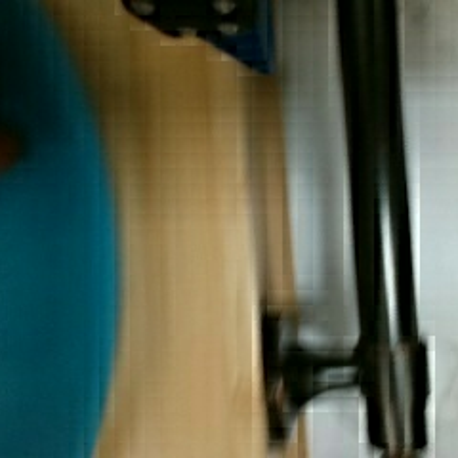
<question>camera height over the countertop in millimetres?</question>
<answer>292</answer>
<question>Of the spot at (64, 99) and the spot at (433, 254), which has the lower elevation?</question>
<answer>spot at (433, 254)</answer>
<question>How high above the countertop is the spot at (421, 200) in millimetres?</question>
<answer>0</answer>
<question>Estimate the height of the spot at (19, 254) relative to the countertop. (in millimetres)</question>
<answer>138</answer>
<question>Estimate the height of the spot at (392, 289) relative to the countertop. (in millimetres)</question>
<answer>88</answer>
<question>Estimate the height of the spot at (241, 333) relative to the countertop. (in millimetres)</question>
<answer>129</answer>
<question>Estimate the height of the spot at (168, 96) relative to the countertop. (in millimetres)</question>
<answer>128</answer>
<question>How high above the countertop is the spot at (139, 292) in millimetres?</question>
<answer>129</answer>
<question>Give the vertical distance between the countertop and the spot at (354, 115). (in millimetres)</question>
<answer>85</answer>
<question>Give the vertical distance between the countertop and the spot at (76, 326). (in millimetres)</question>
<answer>145</answer>
